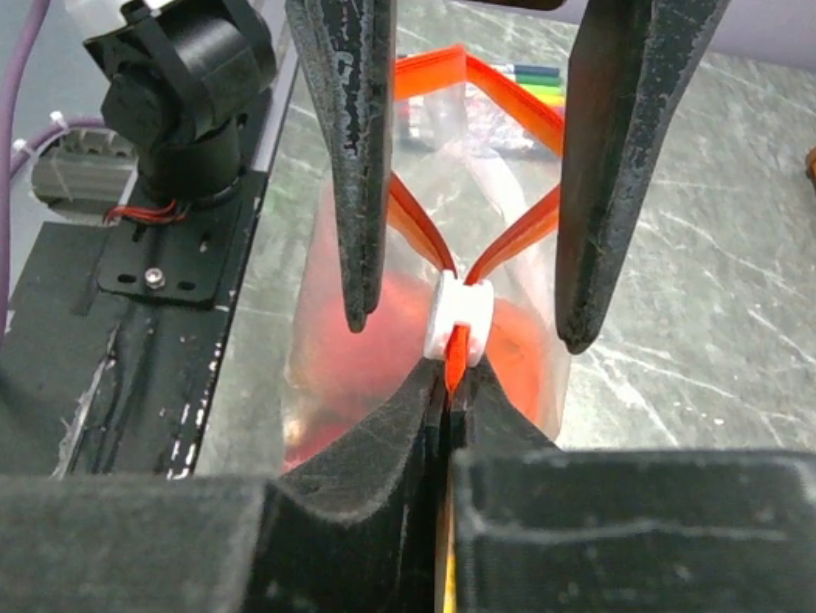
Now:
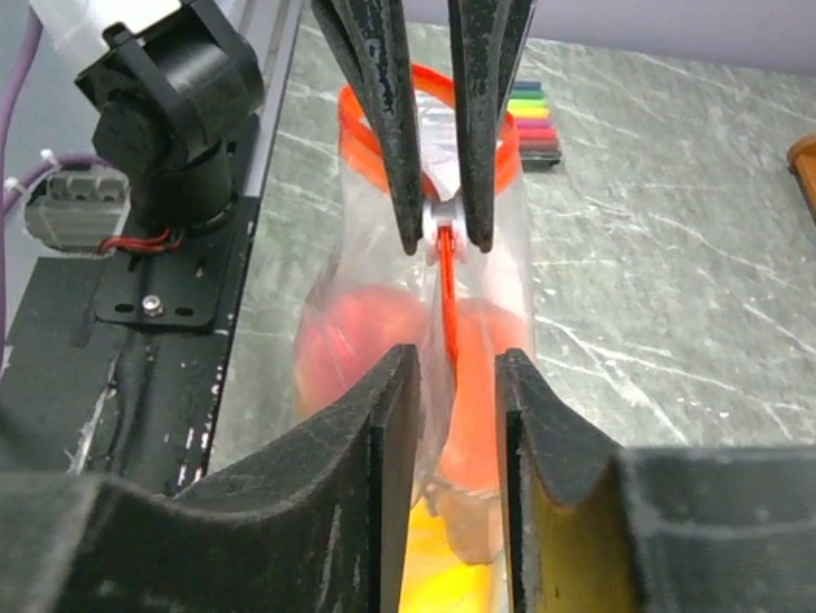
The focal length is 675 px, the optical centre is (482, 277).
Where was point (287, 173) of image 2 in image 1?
[297, 148]
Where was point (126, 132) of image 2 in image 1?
[135, 106]
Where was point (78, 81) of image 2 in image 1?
[88, 44]
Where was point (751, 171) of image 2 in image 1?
[767, 173]
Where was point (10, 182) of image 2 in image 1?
[18, 143]
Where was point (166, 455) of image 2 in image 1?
[161, 429]
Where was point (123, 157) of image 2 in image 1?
[131, 130]
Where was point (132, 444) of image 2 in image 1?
[128, 416]
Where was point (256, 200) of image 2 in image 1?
[264, 176]
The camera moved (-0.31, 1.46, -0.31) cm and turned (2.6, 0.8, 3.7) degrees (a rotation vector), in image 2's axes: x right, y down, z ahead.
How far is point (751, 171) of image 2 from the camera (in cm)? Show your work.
Same point in image 1: (767, 173)
Lens distortion: small
With the camera's turn undone = (767, 173) rotated by (-2.6, -0.8, -3.7) degrees = (748, 187)
Parallax in y = 187 - 171 = 16 px
Pixels from centre = 187 - 277 = -90 px
Depth = (focal length × move down - pixels from centre × move ahead) / parallax = (675 × 1.46 - (-90) × (-0.31)) / 16 = (985.5 - 27.9) / 16 = 957.6 / 16 = 59.9 cm
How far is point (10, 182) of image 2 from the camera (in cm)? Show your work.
Same point in image 1: (18, 143)
Lens distortion: small
With the camera's turn undone = (18, 143) rotated by (-2.6, -0.8, -3.7) degrees = (1, 204)
Parallax in y = 204 - 182 = 22 px
Pixels from centre = 204 - 277 = -73 px
Depth = (focal length × move down - pixels from centre × move ahead) / parallax = (675 × 1.46 - (-73) × (-0.31)) / 22 = (985.5 - 22.63) / 22 = 962.87 / 22 = 43.8 cm
